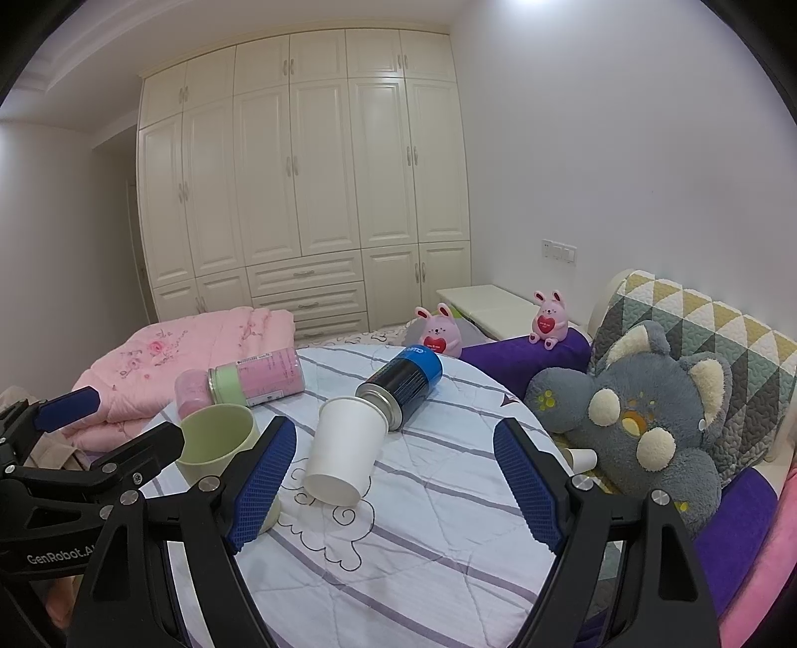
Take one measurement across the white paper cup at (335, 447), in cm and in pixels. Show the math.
Real size: about 5.8 cm
Opposite edges: (313, 440), (375, 461)
Size in pixels = sqrt((375 - 313)^2 + (461 - 440)^2) = 65 px
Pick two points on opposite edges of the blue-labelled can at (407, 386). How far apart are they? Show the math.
Real size: about 6.0 cm
Opposite edges: (386, 364), (422, 401)
Size in pixels = sqrt((422 - 386)^2 + (401 - 364)^2) = 52 px
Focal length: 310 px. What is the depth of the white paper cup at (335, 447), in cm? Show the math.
Depth = focal length * real size / size in pixels = 310 * 5.8 / 65 = 27.7 cm
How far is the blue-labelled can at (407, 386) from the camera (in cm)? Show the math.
Depth = focal length * real size / size in pixels = 310 * 6.0 / 52 = 35.8 cm
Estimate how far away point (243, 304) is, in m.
1.923
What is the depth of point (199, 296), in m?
1.826
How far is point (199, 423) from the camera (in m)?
0.223
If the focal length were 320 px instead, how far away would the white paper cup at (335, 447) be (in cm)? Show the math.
Depth = focal length * real size / size in pixels = 320 * 5.8 / 65 = 28.6 cm
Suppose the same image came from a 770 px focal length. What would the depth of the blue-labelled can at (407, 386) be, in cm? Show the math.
Depth = focal length * real size / size in pixels = 770 * 6.0 / 52 = 88.8 cm
